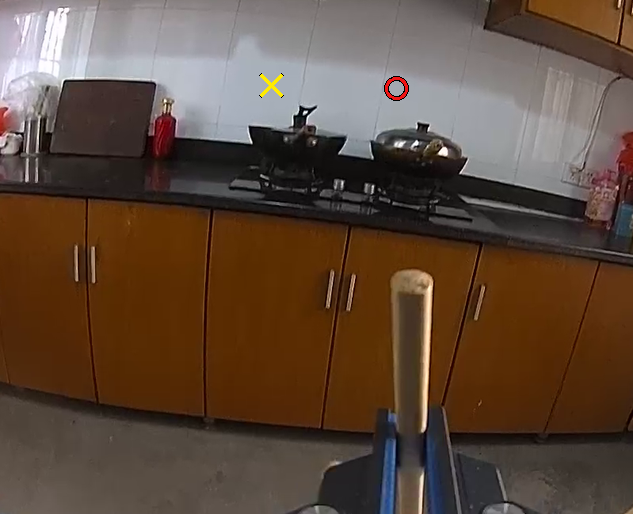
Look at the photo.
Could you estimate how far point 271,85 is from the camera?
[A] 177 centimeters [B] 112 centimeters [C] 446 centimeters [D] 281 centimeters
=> [A] 177 centimeters
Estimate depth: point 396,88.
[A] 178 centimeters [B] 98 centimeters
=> [A] 178 centimeters
